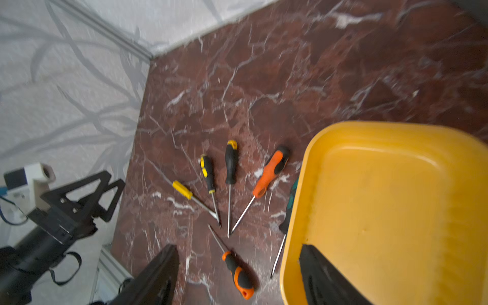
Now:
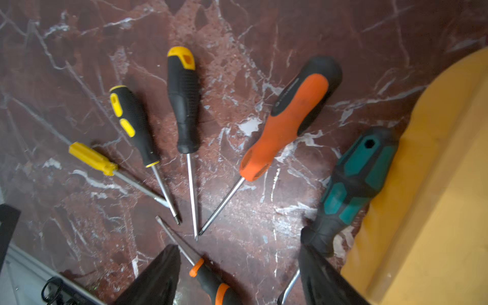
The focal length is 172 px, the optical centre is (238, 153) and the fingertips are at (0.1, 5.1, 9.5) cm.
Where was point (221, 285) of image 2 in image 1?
[237, 267]
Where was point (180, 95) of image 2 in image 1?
[230, 159]
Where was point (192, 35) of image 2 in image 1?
[237, 136]
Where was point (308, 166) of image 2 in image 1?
[284, 191]
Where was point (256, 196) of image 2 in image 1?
[261, 208]
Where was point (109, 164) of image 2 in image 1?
[189, 193]
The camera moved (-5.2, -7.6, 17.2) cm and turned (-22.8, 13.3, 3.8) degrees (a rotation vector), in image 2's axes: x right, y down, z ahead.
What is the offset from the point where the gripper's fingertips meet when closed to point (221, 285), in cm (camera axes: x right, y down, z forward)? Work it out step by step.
In image 1: (237, 267)
Lens distortion: small
Without the rotation = (237, 267) rotated by (22.8, -13.3, -3.8) degrees = (204, 188)
Shift in y = 188 - 285 = -97 px
Pixels from centre = 188 - 153 = 35 px
Depth = (focal length * move down - pixels from centre * move ahead) / shift = (172 * (-7.6) - 35 * 17.2) / (-97) = (-1307.2 - 602) / (-97) = -1909.2 / (-97) = 19.7 cm
Right of the camera: about -2.0 cm
Down from the camera: about 14.1 cm
Offset = (right, down, depth) - fingertips = (-2.0, 14.1, 19.7) - (0.1, 5.1, 9.5) = (-2.1, 9.0, 10.2) cm
Between the fingers? no
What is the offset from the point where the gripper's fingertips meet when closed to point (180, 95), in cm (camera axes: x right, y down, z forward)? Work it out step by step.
In image 1: (230, 159)
Lens distortion: small
Without the rotation = (230, 159) rotated by (22.8, -13.3, -3.8) degrees = (184, 88)
Shift in y = 88 - 95 = -7 px, too small to triangulate
Depth by eye: about 14.8 cm
Right of the camera: about -5.0 cm
Down from the camera: about -4.6 cm
Offset = (right, down, depth) - fingertips = (-5.0, -4.6, 14.8) - (0.1, 5.1, 9.5) = (-5.1, -9.7, 5.3) cm
Between the fingers? no
